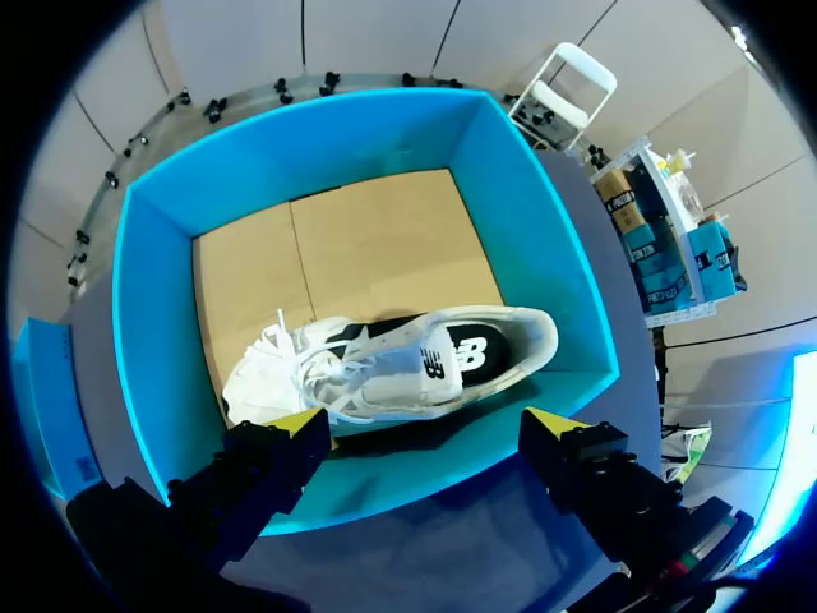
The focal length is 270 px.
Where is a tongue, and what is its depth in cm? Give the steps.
Pixel: (418, 373)
Edge pixels: (368, 400), (456, 356)
Size in the image = √((456 − 368)² + (400 − 356)²) = 98 px
Actual size ≈ 6.7 cm
Distance from the camera = focal length × actual size / size in the image = 270 × 6.7 / 98 = 18.5 cm
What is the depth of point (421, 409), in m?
0.17
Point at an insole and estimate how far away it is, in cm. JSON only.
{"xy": [483, 350], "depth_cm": 25.1}
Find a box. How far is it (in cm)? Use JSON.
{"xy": [262, 162], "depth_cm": 19.3}
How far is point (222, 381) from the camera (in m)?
0.23
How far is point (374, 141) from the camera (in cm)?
23.5
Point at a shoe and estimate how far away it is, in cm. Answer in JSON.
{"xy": [387, 373], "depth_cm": 18.0}
